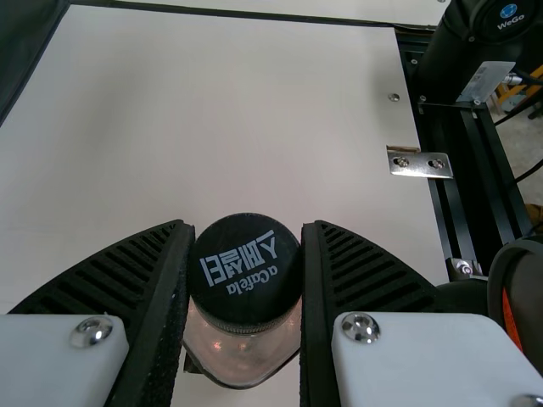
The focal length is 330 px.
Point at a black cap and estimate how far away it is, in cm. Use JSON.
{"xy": [246, 258], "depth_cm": 10.9}
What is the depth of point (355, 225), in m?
0.323
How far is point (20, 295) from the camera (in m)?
0.270
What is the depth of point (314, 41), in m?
0.460
